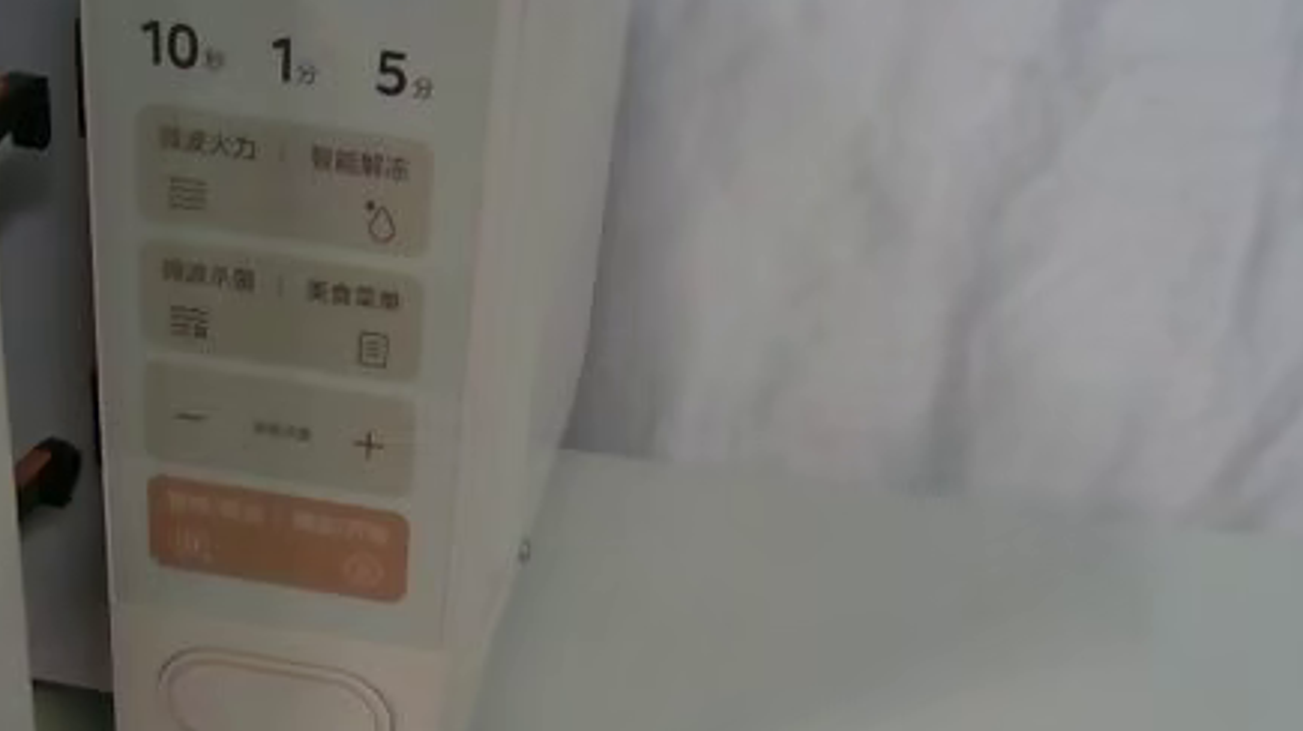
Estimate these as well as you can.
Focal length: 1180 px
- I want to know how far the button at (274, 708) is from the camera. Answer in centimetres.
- 27.8 centimetres
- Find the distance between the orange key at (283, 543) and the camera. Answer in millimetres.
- 258 millimetres
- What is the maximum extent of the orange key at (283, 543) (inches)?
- 2.3 inches
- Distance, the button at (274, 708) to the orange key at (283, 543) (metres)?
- 0.045 metres
